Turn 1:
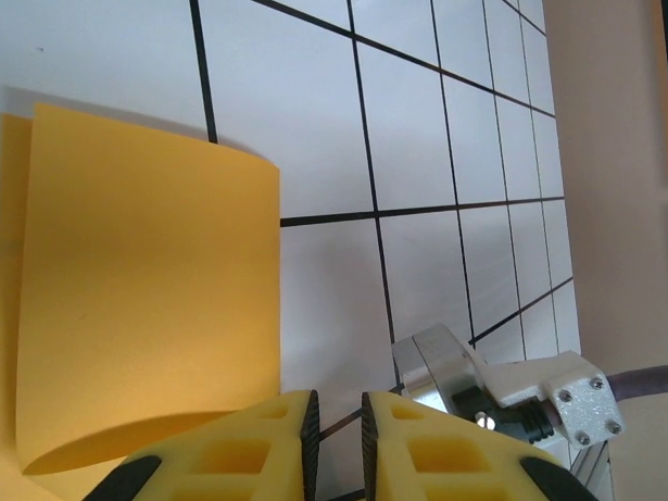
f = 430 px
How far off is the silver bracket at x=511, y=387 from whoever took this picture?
0.126 m
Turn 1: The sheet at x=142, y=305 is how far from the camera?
0.143 m
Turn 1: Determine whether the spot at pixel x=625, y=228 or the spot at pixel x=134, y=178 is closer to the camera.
The spot at pixel x=134, y=178
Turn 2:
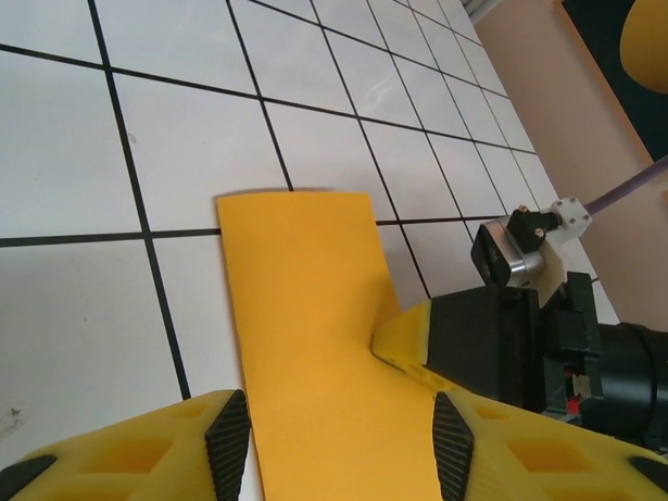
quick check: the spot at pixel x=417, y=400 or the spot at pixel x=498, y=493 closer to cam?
The spot at pixel x=498, y=493
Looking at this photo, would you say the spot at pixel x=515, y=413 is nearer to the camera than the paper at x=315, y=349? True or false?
True
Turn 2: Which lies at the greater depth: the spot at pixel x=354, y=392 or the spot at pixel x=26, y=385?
The spot at pixel x=354, y=392
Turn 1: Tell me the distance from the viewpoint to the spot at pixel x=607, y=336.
0.579 m
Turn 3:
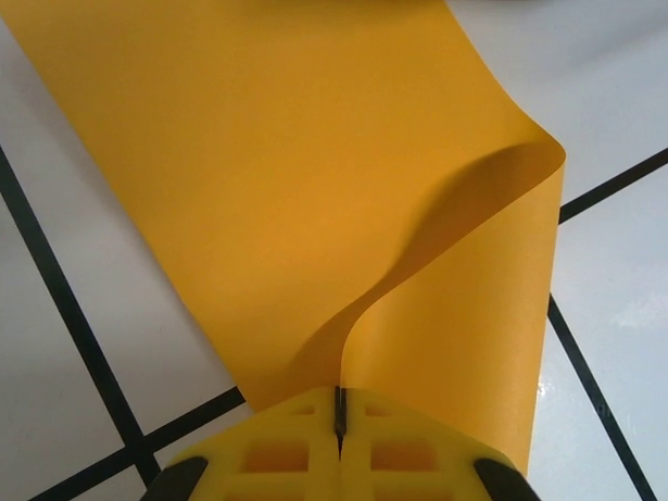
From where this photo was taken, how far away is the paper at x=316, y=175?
0.101 m
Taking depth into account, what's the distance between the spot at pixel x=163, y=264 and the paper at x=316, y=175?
0.039 m
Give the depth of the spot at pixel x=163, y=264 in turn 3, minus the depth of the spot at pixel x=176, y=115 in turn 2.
-0.156 m
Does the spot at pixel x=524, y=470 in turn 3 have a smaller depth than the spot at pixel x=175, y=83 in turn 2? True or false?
True
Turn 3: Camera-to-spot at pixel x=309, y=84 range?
0.103 m
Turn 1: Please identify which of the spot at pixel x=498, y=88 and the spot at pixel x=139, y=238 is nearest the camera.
The spot at pixel x=139, y=238
